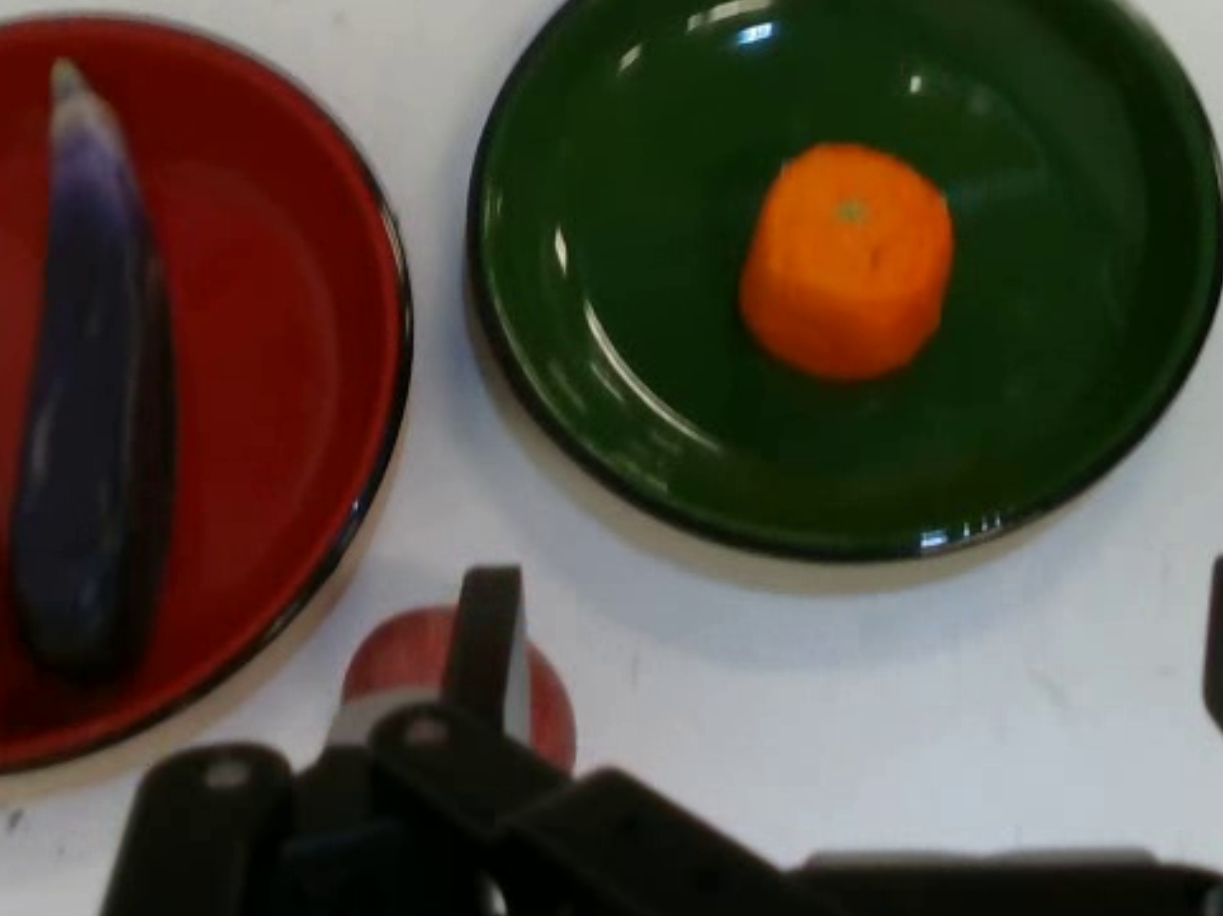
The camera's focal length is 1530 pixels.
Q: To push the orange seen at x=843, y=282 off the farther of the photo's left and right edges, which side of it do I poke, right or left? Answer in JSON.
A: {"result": "right"}
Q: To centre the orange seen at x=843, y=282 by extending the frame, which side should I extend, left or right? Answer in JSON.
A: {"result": "right"}
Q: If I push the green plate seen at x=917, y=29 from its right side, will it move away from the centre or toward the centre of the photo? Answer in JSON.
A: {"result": "toward the centre"}
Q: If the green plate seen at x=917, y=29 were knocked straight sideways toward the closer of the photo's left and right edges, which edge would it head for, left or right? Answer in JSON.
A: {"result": "right"}
